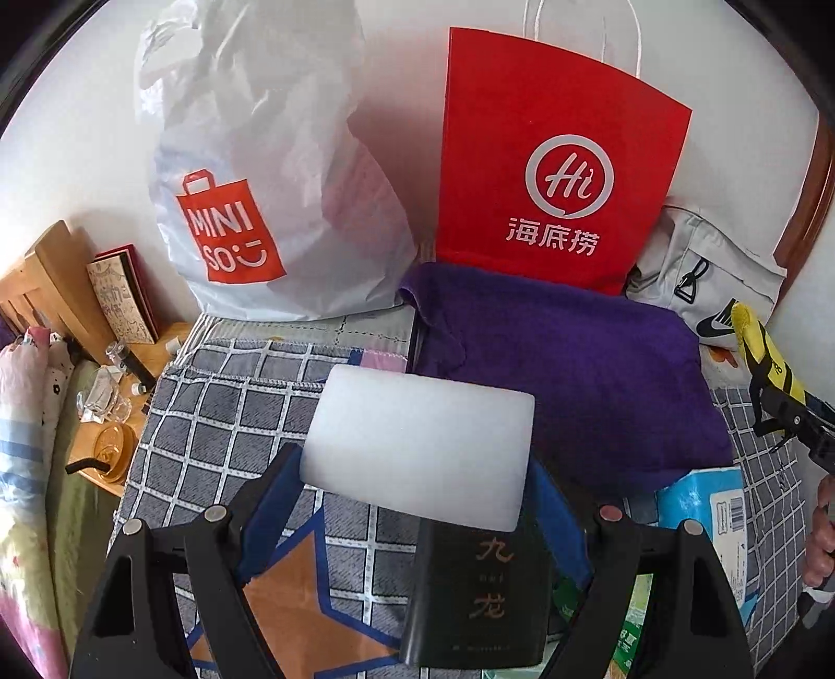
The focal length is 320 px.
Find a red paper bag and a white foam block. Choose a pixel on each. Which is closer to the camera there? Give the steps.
Red paper bag: pixel (561, 149), depth ≈ 20.3 cm
White foam block: pixel (421, 446), depth ≈ 10.6 cm
Depths: 10.6 < 20.3
Closer: white foam block
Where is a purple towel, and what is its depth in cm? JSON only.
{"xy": [627, 416], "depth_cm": 25.9}
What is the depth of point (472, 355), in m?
0.293
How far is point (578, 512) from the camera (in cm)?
6.9
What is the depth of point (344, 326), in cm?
31.3
